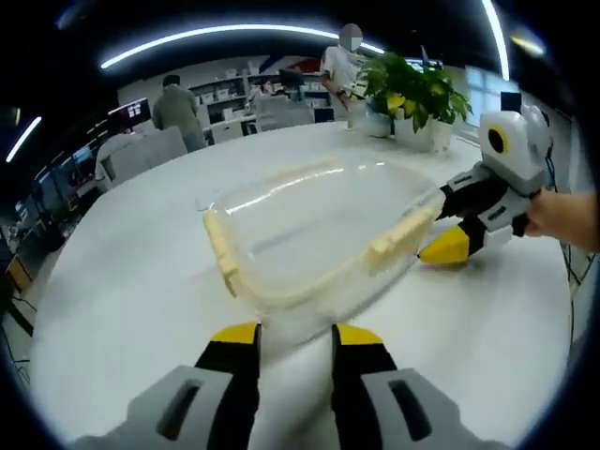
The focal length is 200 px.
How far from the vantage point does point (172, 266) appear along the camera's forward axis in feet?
0.621

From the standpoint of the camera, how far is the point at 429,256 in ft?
0.462

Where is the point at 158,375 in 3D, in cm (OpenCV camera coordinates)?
(-10.5, 10.9, 9.2)

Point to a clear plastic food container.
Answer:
[314,234]

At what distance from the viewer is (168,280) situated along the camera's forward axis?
0.172 m

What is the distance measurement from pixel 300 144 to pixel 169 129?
901mm

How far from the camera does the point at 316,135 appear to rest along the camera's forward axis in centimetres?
68.2

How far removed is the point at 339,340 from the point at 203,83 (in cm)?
548.0

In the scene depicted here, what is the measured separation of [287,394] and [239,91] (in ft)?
18.455

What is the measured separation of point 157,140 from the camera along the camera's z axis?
0.862 m

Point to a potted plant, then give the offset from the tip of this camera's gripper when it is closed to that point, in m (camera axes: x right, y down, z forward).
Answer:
(417, 98), offset (0.330, -0.411, 0.242)

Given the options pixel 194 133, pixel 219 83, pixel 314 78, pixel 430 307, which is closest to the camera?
pixel 430 307

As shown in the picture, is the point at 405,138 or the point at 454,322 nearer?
the point at 454,322

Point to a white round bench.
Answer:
[122, 309]

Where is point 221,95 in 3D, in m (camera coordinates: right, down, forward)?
(-1.883, -3.454, 3.830)

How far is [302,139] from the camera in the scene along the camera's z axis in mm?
637

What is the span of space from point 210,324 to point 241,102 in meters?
5.485

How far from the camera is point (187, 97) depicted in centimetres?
158.0

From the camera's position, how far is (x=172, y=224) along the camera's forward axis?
261mm

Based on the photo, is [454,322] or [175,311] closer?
[454,322]
